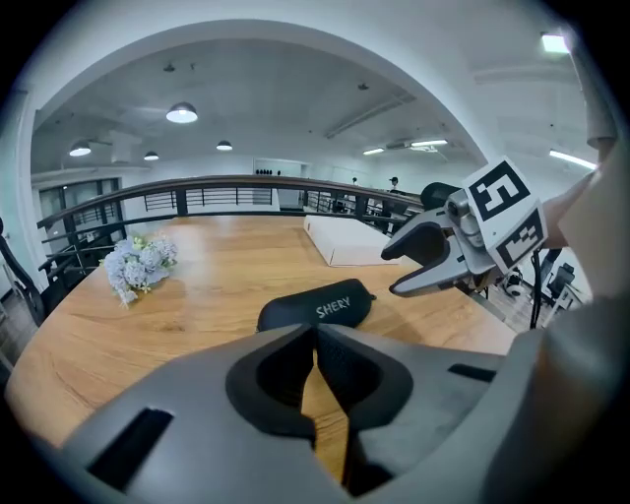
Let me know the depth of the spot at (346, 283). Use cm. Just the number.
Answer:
20.9
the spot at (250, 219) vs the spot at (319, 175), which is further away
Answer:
spot at (319, 175)
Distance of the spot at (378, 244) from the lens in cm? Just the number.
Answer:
39.2
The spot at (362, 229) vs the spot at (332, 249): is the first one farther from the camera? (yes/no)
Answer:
yes
